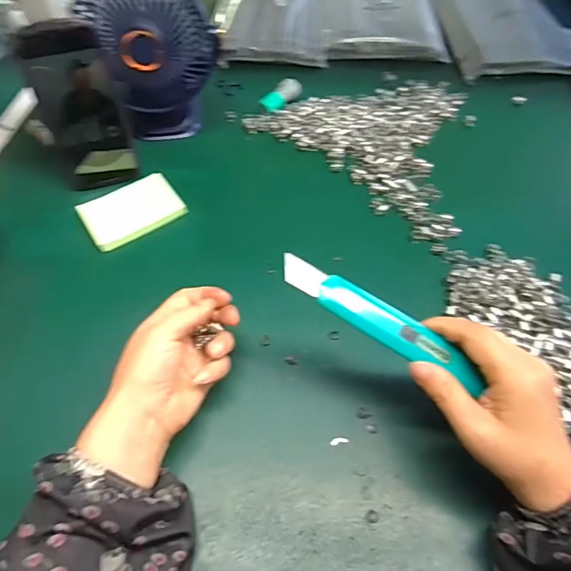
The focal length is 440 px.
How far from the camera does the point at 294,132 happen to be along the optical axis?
21.94 inches

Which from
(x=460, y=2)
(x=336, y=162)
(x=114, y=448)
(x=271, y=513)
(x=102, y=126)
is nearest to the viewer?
(x=114, y=448)

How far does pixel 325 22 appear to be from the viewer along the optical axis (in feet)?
2.34

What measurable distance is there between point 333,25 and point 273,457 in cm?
67.1

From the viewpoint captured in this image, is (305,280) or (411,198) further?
(411,198)

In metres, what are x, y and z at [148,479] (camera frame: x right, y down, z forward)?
(-0.090, 0.125, 0.287)

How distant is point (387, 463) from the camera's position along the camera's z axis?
33.8 centimetres

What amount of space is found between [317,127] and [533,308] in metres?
0.33

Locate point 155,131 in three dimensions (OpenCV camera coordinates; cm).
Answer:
(-16.5, -19.5, 54.6)

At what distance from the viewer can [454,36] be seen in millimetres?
703

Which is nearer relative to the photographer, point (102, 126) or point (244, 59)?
point (102, 126)

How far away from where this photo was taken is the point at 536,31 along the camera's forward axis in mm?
690

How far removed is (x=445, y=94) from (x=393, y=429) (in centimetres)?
47.8

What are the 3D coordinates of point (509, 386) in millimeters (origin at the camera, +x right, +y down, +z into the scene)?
(129, 58, 265)

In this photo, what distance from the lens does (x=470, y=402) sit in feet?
0.91

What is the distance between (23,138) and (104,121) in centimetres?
18.6

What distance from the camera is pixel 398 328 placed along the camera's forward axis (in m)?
0.30

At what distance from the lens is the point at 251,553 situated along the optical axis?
0.30 metres

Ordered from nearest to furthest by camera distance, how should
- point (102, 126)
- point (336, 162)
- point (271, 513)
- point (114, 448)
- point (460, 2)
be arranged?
point (114, 448) → point (271, 513) → point (102, 126) → point (336, 162) → point (460, 2)

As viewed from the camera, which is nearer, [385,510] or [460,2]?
[385,510]

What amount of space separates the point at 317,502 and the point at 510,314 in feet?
0.77

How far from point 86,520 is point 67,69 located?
0.39 metres

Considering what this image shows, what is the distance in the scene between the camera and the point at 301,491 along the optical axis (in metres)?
0.32
